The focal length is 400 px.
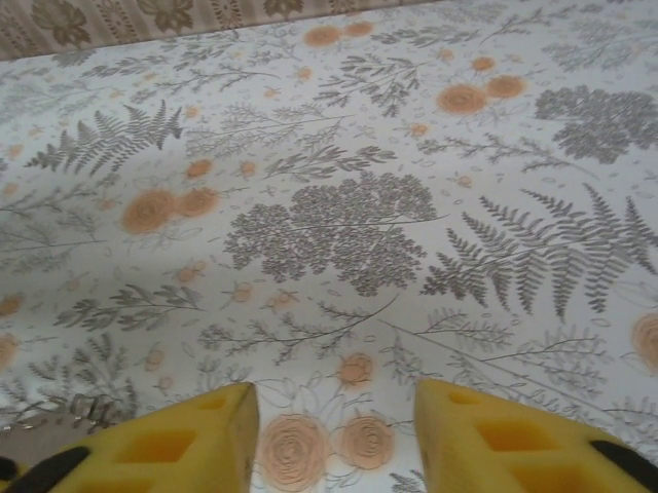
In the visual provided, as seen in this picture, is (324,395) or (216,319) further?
(216,319)

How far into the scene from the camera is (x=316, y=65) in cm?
40.8

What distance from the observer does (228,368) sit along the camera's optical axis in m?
0.25

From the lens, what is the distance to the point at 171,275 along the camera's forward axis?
29.0cm

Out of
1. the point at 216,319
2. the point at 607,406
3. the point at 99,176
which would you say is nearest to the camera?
the point at 607,406

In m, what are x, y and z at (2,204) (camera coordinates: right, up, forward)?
(-0.297, 0.037, 0.357)

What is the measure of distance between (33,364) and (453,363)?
0.27 meters

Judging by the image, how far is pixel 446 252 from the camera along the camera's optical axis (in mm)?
270

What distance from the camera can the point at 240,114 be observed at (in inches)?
15.01

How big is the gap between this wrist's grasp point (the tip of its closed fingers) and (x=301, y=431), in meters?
0.14

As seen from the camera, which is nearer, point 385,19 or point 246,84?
point 246,84

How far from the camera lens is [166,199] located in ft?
1.09

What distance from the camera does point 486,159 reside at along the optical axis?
0.31 m

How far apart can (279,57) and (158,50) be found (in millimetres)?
156

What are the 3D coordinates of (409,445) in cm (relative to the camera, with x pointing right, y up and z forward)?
(4.1, -10.5, 21.0)

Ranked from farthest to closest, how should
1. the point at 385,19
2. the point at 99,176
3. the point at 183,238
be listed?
the point at 385,19 → the point at 99,176 → the point at 183,238

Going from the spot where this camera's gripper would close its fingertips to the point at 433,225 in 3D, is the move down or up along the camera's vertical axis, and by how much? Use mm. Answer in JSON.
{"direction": "up", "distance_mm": 50}

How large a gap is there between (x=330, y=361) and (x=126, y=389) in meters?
0.13

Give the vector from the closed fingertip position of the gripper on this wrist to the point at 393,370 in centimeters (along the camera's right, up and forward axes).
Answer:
(3.4, -3.6, 13.9)

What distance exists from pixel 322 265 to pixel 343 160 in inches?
3.92

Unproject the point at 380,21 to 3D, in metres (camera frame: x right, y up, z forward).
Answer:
(0.054, 0.248, 0.438)

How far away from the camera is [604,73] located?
344 millimetres

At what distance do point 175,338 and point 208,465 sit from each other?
0.22 metres

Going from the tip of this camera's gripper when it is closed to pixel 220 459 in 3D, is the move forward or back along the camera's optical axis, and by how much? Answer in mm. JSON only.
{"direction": "back", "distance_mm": 28}

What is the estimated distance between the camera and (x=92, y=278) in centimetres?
29.8

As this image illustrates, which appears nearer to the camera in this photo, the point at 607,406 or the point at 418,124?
the point at 607,406

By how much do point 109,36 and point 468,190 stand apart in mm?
505
